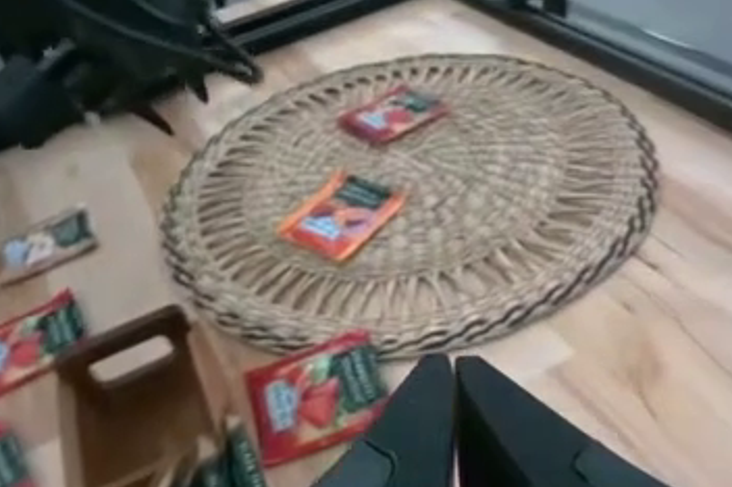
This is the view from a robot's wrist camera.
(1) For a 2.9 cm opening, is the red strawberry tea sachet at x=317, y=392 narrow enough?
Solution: no
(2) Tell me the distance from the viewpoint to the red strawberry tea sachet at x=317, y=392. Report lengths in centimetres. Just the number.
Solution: 36.9
